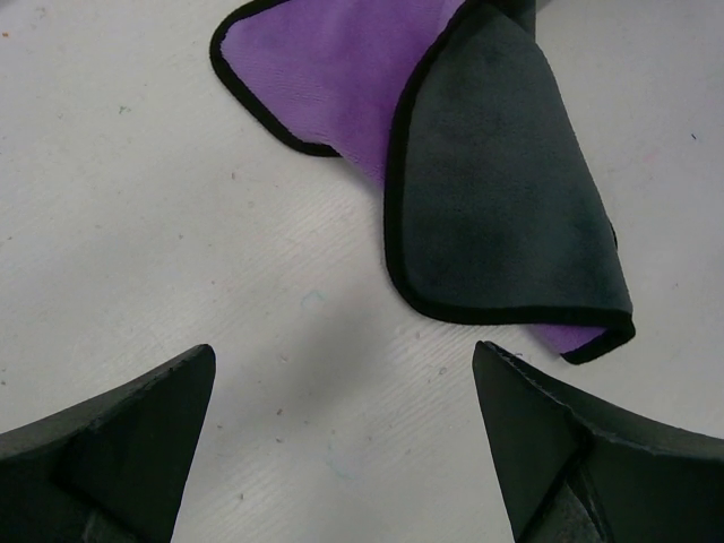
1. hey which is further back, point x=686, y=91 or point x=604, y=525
The farther one is point x=686, y=91.
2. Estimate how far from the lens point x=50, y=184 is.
It's about 9.3 inches away.
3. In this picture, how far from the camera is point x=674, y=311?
It's about 10.7 inches away.
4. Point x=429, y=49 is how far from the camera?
9.4 inches, roughly.
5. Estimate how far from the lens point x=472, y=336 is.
I'd estimate 10.1 inches.
